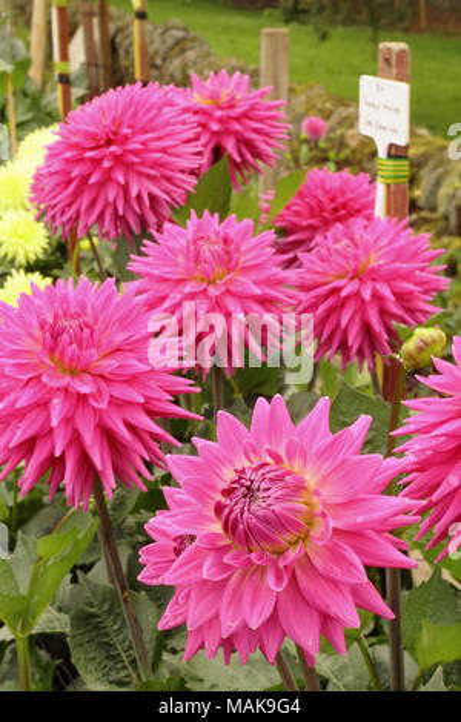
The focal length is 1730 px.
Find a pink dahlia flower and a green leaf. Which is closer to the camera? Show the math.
Pink dahlia flower: at (275, 535), depth ~ 118.3 cm
Green leaf: at (59, 561), depth ~ 151.7 cm
Compare the depths: 118.3 < 151.7
Answer: pink dahlia flower
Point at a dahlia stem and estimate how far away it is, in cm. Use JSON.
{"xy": [395, 573], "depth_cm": 155.2}
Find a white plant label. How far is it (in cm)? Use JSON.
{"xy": [384, 119], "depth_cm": 194.4}
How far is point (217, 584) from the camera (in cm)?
119.6
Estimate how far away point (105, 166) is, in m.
1.846
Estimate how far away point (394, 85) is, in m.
1.912
